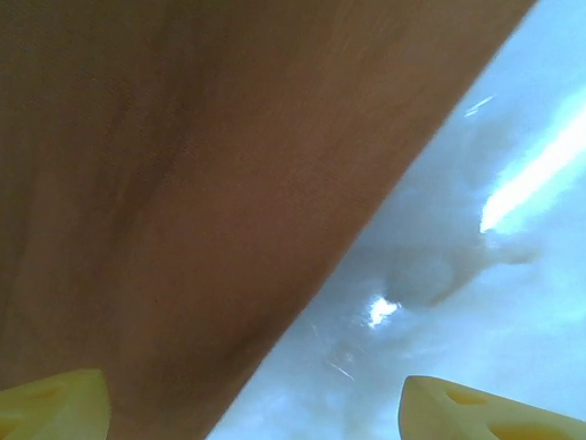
how far is the pants @ (125, 160) away from the gripper tips Answer: roughly 63mm
